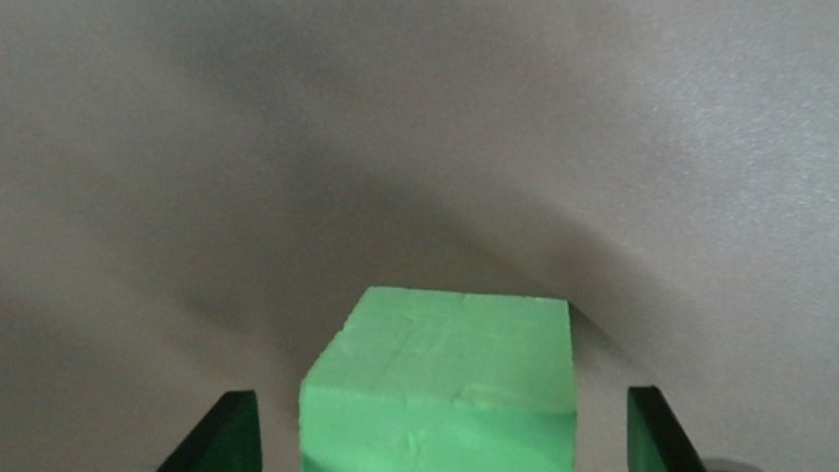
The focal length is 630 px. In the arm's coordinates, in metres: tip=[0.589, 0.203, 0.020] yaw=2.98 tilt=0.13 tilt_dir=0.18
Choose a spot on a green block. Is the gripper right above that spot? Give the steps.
Green block: at (442, 424)
Spot straight below the gripper: (444, 395)
Offset right in the picture: about 0.006 m
Offset up in the picture: about 0.013 m (measured parallel to the ground, though from here the point appears below the landing spot)
Picture right, in the arm's axes = (cos(yaw), sin(yaw)) = (cos(2.98), sin(2.98)) = (-0.987, 0.161)
Picture up, in the arm's axes = (-sin(yaw), cos(yaw)) = (-0.161, -0.987)
Move = offset right * picture right + offset up * picture up = 0.006 * (-0.987, 0.161) + 0.013 * (-0.161, -0.987) = (-0.008, -0.012) m
Target = tip + move = (0.589, 0.203) + (-0.008, -0.012) = (0.581, 0.191) m
Length of the move = sqrt((-0.008)^2 + (-0.012)^2) = 0.014 m
Lined up (within 0.02 m)? 0.014 < 0.02, so yes
